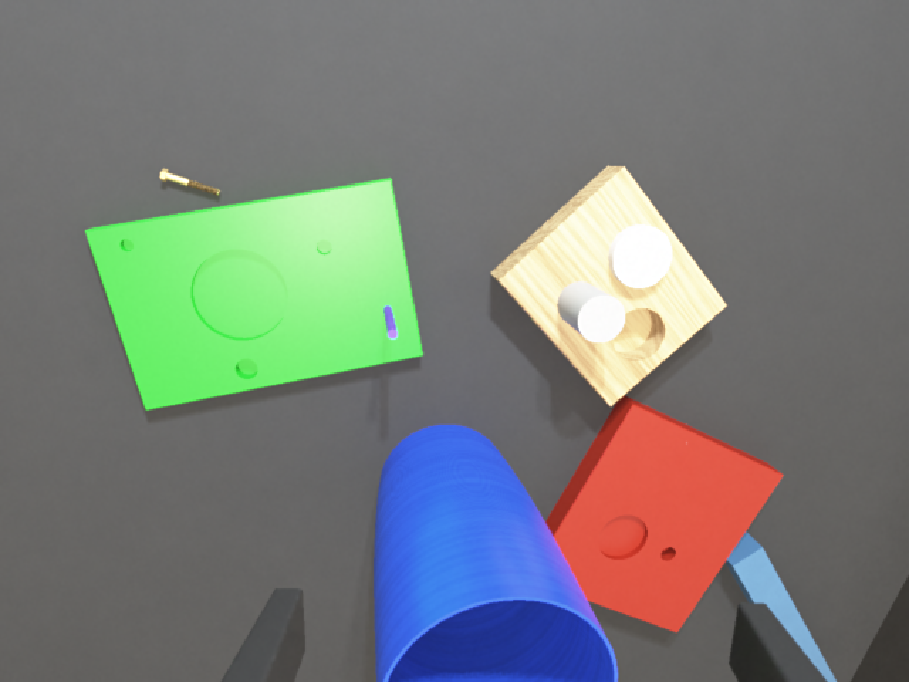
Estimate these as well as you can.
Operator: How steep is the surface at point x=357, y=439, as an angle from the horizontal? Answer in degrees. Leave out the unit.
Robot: 0
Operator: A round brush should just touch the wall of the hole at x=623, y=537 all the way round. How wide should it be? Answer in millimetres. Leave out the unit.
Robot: 29
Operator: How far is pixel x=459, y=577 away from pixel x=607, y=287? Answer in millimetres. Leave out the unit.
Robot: 156
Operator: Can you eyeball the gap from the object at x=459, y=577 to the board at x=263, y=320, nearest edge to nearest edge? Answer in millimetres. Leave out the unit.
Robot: 41
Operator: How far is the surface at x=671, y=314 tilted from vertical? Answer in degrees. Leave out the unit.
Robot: 89
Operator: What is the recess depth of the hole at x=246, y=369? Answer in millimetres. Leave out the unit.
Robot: 7
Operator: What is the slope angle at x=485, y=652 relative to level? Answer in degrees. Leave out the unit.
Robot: 89
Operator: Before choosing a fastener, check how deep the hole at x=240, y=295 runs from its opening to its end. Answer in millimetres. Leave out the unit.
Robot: 4
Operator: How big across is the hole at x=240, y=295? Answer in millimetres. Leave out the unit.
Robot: 42
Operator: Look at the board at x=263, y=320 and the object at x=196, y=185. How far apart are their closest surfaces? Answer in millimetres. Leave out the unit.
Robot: 5
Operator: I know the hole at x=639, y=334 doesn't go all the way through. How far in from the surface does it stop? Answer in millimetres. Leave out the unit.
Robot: 15
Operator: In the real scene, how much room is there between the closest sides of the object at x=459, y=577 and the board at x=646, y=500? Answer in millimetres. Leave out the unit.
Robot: 30
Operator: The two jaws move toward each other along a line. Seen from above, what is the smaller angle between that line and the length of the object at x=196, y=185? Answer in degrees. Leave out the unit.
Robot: 18
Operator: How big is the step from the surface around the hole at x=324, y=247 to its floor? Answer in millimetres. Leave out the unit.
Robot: 5
